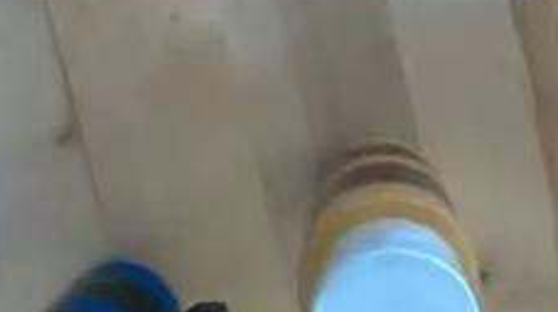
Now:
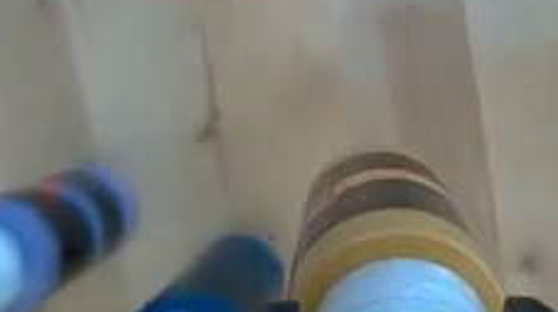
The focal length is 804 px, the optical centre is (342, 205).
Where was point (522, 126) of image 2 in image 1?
[461, 106]
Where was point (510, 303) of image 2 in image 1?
on the gripper
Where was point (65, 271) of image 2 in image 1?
out of view
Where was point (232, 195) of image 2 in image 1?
[103, 212]
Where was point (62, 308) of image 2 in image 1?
out of view
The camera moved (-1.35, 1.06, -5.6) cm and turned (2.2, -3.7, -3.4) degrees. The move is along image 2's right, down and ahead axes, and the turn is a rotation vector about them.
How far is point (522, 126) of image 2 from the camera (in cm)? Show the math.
In image 1: (461, 106)
Lens distortion: small
Corrected for the turn = (461, 106) rotated by (-2.2, 3.7, 3.4) degrees = (519, 145)
Parallax in y = 145 - 126 = 19 px
Pixels from centre = 145 - 205 = -60 px
Depth = (focal length × move down - pixels from centre × move ahead) / parallax = (804 × 1.06 - (-60) × (-5.6)) / 19 = (852.24 - 336) / 19 = 516.24 / 19 = 27.2 cm
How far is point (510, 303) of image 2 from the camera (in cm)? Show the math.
In image 1: it moves with the camera, so can't triangulate
Estimated depth ≈ 10.8 cm
